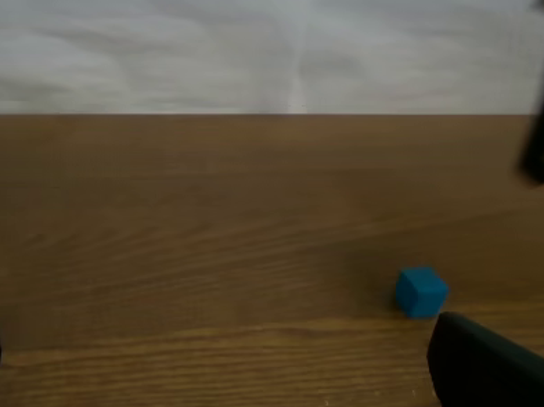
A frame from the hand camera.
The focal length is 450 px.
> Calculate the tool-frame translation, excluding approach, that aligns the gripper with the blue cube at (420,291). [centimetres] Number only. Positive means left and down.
[-14.5, 15.3]
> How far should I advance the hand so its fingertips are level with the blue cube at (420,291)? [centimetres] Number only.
19.8
